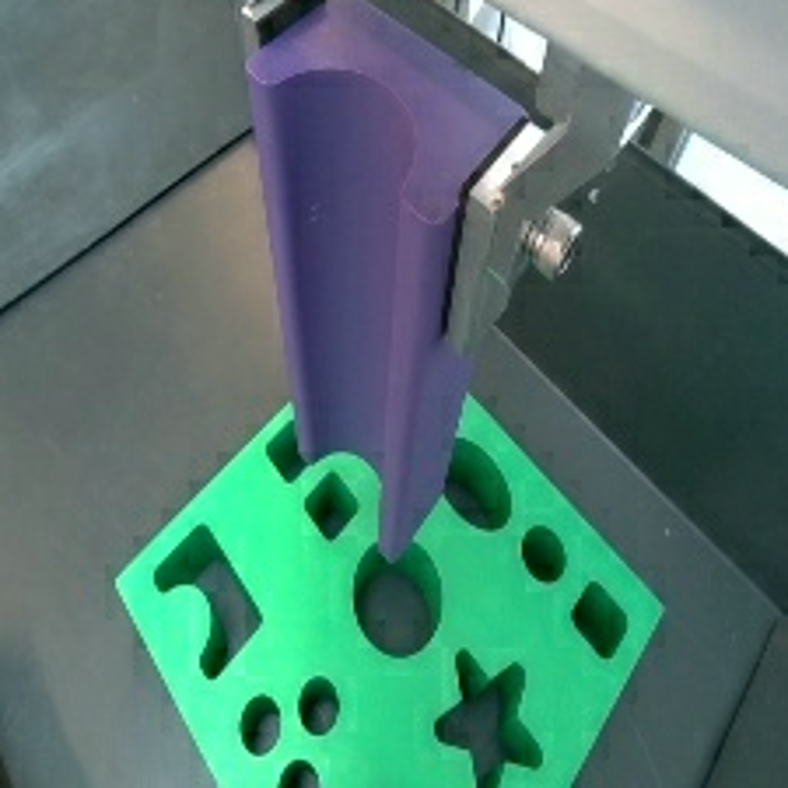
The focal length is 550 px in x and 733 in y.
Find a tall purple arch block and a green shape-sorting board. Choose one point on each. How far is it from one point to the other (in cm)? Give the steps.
Tall purple arch block: at (369, 134), depth ≈ 13.2 cm
Green shape-sorting board: at (260, 611), depth ≈ 31.4 cm
Offset across the image ≈ 16.4 cm
Depth offset = 31.4 − 13.2 = 18.2 cm
Total distance = √(offset across the image² + depth offset²) = √(16.4² + 18.2²) = 24.5 cm
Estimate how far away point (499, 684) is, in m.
0.334
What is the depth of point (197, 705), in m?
0.292
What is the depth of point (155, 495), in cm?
39.6
